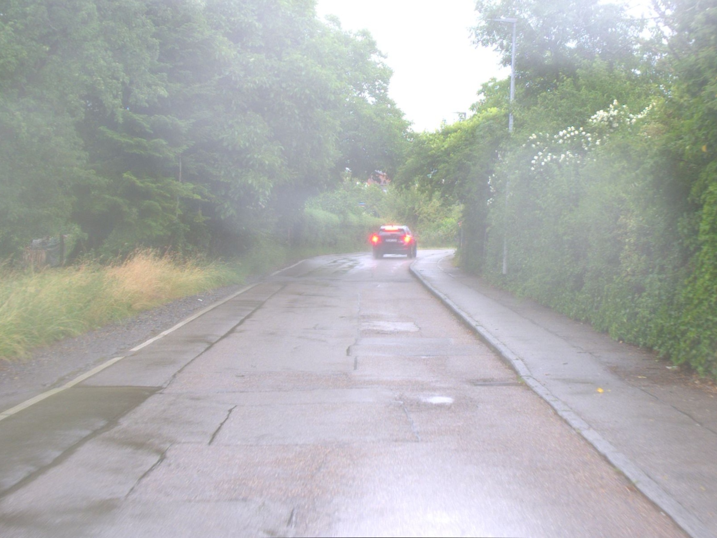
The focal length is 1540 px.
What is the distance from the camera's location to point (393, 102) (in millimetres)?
60619

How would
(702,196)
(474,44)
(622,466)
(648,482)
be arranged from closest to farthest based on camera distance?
(648,482)
(622,466)
(702,196)
(474,44)

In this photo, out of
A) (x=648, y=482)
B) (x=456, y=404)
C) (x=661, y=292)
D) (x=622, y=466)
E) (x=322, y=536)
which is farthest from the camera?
(x=661, y=292)

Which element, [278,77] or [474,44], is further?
[278,77]

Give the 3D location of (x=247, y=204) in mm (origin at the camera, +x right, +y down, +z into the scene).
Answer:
(-2955, -1714, 40882)

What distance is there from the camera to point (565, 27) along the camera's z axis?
3451 centimetres

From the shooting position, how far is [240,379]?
16302 mm

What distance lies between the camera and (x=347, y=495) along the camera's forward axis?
29.7ft

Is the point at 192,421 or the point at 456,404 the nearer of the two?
the point at 192,421

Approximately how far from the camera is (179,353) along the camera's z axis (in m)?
19.2

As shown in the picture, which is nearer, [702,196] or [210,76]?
[702,196]

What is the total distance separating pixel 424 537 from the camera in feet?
25.6

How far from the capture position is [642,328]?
19075 mm

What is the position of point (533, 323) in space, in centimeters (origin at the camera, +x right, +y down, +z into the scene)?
(262, 81, 2291)

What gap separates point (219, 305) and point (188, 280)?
10.2ft

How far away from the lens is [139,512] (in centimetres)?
853

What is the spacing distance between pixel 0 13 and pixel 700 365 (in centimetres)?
1566

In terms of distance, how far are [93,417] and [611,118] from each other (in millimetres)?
15501

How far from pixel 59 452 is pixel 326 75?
3051cm

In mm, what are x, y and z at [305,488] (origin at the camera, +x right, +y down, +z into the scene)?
(-320, 1324, 9336)

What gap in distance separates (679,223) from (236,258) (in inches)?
1172

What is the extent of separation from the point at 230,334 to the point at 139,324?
262cm

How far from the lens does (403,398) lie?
14.0 metres
